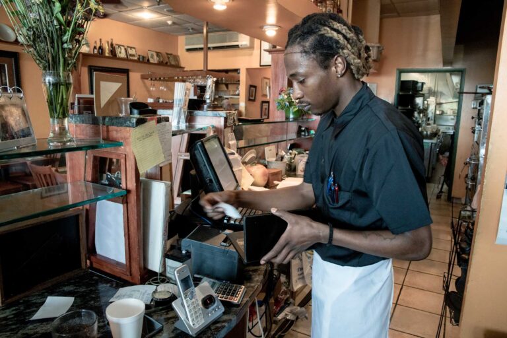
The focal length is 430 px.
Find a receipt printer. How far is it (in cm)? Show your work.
Location: (213, 255)
Endpoints: (189, 234), (242, 281)
Apparent size = sqrt((242 - 189)^2 + (281 - 234)^2) = 71 px
Physical size ≈ 23.7 cm
Distance from the camera = focal length * physical size / apparent size = 430 * 23.7 / 71 = 143.5 cm
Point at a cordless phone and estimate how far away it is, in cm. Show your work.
Location: (189, 296)
Endpoints: (180, 266), (197, 326)
Apparent size = sqrt((197 - 180)^2 + (326 - 266)^2) = 62 px
Physical size ≈ 17.4 cm
Distance from the camera = focal length * physical size / apparent size = 430 * 17.4 / 62 = 120.7 cm
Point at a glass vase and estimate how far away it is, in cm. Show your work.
Location: (58, 105)
Endpoints: (55, 71), (61, 144)
Apparent size = sqrt((61 - 55)^2 + (144 - 71)^2) = 73 px
Physical size ≈ 21.5 cm
Distance from the camera = focal length * physical size / apparent size = 430 * 21.5 / 73 = 126.6 cm
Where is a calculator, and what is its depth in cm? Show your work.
Location: (226, 290)
Endpoints: (201, 280), (242, 297)
Apparent size = sqrt((242 - 201)^2 + (297 - 280)^2) = 44 px
Physical size ≈ 14.0 cm
Distance from the camera = focal length * physical size / apparent size = 430 * 14.0 / 44 = 136.8 cm
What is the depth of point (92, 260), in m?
1.51
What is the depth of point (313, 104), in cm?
129.6
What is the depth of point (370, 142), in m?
1.16
